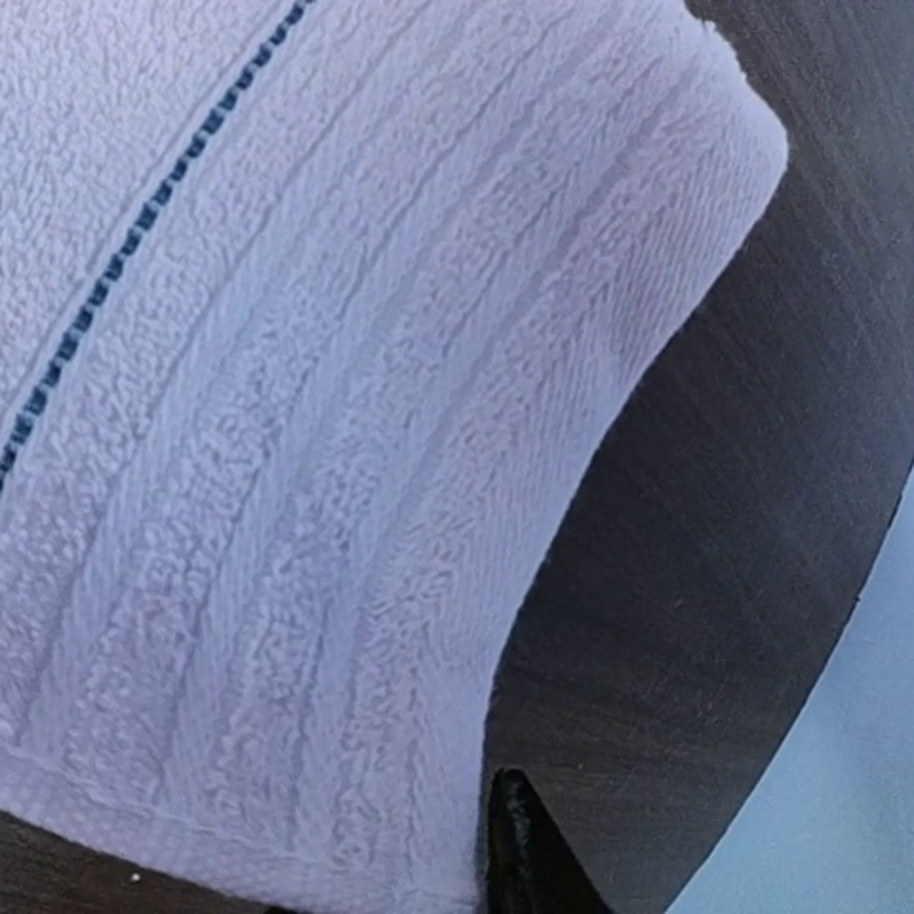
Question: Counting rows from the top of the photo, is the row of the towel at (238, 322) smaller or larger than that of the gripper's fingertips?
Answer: smaller

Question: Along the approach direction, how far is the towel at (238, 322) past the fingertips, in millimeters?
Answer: 35 mm

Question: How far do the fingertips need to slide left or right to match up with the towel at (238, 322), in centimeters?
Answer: 3.2 cm left

